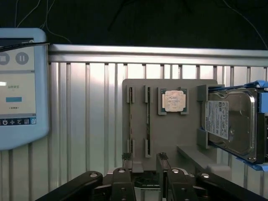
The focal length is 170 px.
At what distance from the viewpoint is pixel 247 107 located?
0.221m

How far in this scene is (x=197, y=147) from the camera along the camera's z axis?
359mm

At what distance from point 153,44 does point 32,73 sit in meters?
0.983

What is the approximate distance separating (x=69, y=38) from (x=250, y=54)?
1110 mm

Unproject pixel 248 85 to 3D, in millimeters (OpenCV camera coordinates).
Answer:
(159, -24, 225)

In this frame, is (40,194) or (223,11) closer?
(40,194)

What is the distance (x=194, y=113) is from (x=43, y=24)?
1.258 meters

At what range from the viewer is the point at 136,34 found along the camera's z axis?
1158mm

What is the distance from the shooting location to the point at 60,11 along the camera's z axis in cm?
115.9

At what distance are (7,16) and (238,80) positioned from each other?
148.5cm

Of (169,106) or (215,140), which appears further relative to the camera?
(169,106)

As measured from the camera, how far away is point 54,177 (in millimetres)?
347

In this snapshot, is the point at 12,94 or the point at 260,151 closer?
the point at 260,151

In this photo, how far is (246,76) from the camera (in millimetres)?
372

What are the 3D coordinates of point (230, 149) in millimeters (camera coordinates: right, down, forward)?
(151, 74, 256)

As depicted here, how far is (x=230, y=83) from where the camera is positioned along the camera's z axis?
371 mm

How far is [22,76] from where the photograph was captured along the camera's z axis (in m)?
0.309
